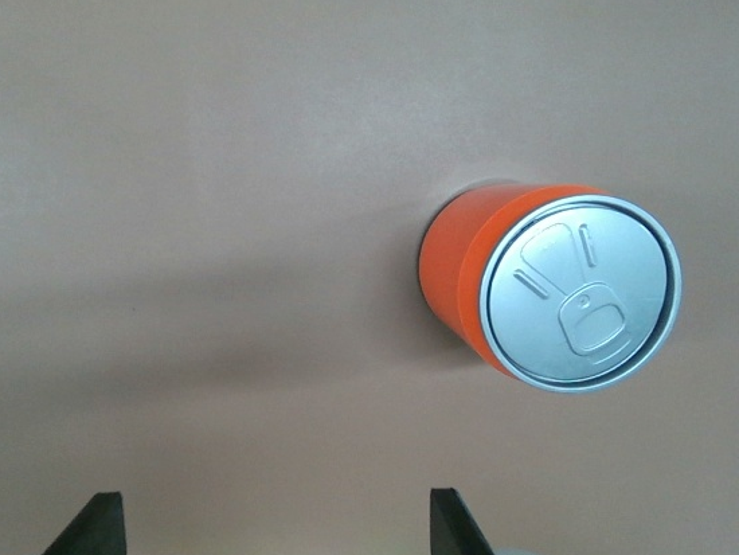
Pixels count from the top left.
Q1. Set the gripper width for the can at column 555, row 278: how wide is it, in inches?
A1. 6.7 in

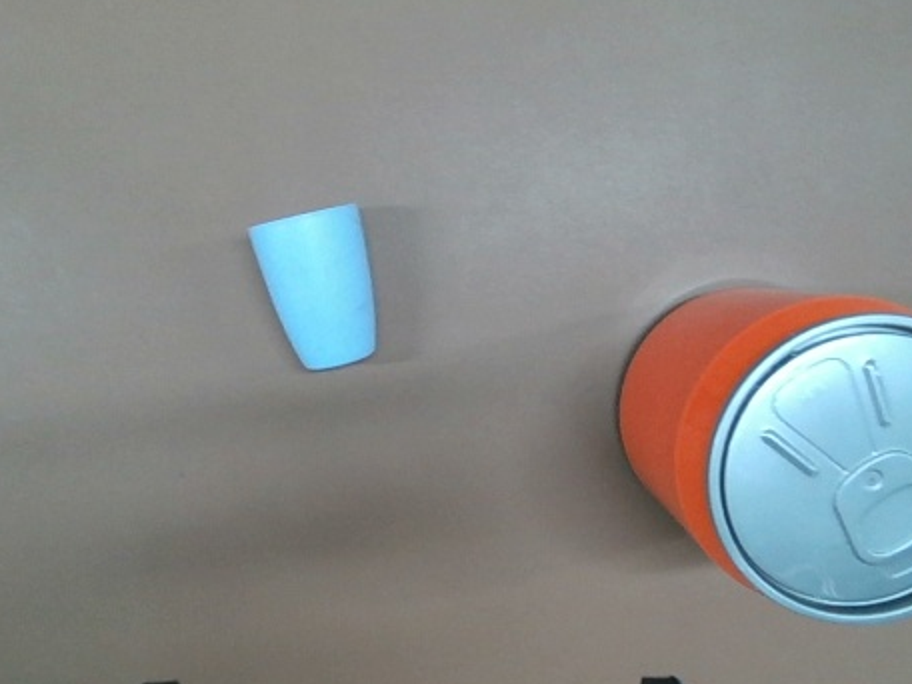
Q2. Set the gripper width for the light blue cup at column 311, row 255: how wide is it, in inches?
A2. 2.8 in

